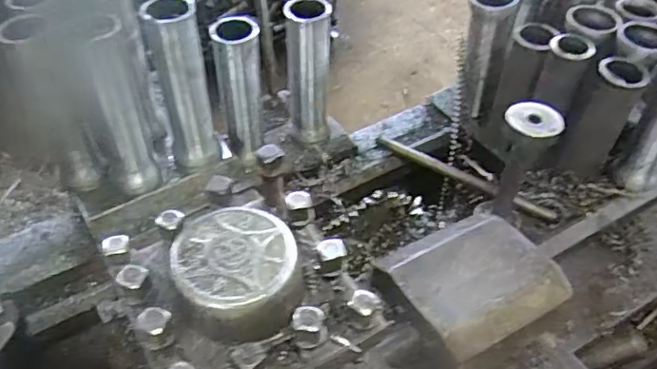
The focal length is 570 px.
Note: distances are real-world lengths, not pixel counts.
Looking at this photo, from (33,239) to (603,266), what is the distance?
706 millimetres

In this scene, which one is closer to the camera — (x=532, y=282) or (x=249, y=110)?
(x=532, y=282)

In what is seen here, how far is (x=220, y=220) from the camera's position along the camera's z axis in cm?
38.9

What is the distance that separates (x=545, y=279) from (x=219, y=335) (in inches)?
11.74

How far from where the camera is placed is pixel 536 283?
0.501m

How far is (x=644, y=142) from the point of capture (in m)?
0.710

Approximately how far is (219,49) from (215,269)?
0.331 metres

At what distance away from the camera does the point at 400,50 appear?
2.344 metres

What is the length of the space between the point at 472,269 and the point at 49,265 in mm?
462

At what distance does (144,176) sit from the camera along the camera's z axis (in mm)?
630

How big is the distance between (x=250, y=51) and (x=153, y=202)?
0.199 meters

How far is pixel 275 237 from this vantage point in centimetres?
38.0

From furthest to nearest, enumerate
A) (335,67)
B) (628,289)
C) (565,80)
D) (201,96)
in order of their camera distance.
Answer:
(335,67) → (628,289) → (565,80) → (201,96)

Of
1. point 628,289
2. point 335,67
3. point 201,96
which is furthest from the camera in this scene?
point 335,67

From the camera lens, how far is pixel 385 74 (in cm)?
227.1

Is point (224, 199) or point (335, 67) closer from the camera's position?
point (224, 199)

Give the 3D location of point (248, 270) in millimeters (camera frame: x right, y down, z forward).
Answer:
(-52, 56, 363)

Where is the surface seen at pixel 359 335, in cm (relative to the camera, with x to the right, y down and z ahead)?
(2.1, 10.2, 38.5)

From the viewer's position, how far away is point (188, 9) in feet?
1.763

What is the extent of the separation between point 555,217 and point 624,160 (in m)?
0.108

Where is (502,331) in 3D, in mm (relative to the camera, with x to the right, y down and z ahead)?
(144, 123, 480)

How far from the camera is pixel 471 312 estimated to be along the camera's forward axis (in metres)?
0.477

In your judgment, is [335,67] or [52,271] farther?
[335,67]
